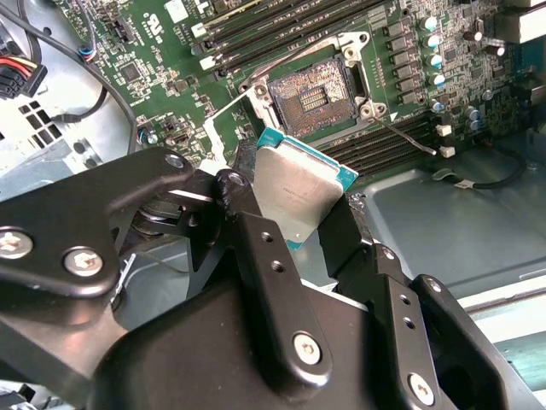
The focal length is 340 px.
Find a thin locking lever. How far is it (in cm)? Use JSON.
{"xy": [414, 142], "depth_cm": 28.3}
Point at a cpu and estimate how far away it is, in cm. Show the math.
Position in the image: (298, 193)
Opposite edges: (256, 153), (328, 213)
Span in the image = √((328 - 256)² + (213 - 153)²) = 94 px
Actual span ≈ 4.3 cm
Distance from the camera = focal length × actual span / span in the image = 340 × 4.3 / 94 = 15.6 cm
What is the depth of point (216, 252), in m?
0.100
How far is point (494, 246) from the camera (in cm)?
20.7
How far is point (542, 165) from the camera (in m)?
0.237
